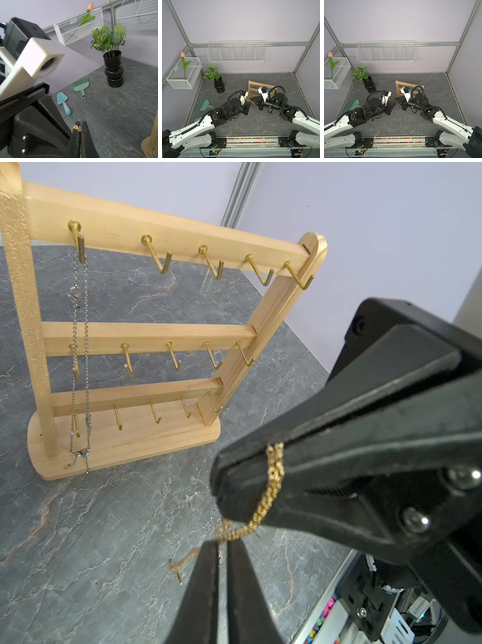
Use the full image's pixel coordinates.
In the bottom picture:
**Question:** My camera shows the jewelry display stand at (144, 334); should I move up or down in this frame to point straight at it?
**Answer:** up

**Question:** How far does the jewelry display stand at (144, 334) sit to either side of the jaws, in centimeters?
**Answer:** left by 6 cm

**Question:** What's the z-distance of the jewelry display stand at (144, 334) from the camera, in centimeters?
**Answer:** 24 cm

